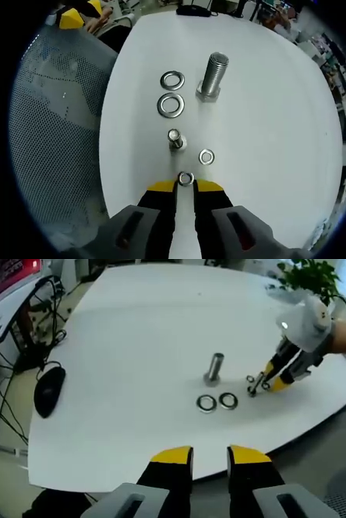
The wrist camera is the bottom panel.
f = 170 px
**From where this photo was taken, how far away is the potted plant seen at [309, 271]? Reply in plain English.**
The depth of the potted plant seen at [309, 271] is 49.9 centimeters.

